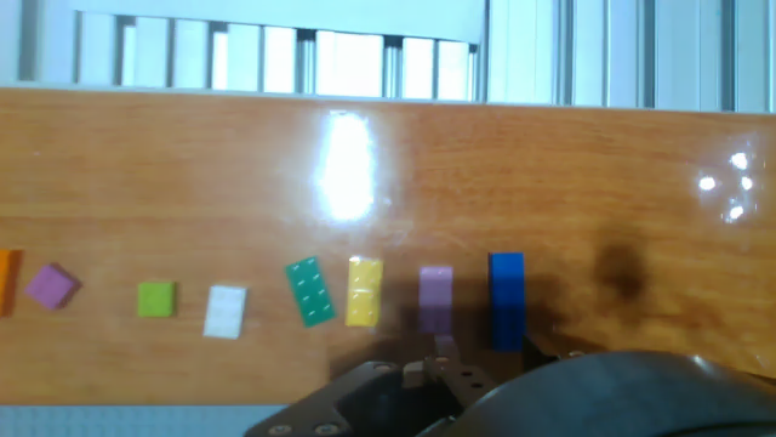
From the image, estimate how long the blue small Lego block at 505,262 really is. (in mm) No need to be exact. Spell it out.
Forty-nine millimetres
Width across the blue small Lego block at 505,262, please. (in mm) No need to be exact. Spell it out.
Seventeen millimetres
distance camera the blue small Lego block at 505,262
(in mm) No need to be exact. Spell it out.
Two hundred seventy-six millimetres
